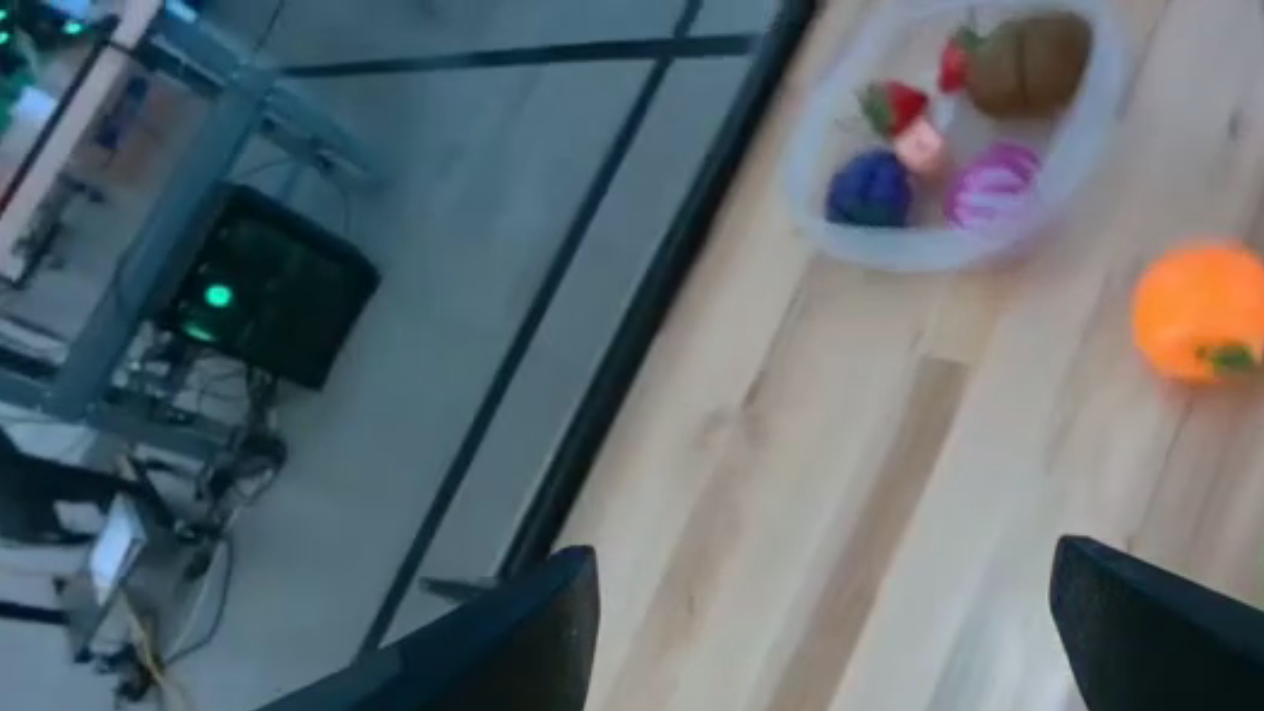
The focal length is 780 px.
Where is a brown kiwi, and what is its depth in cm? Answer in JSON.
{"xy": [1027, 63], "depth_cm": 38.7}
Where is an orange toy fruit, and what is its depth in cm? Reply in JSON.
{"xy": [1205, 308], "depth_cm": 30.4}
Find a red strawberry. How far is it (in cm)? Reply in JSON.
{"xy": [895, 104], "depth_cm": 45.1}
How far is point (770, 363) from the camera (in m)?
0.472
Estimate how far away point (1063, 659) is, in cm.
32.9
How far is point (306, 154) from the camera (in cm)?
278.4
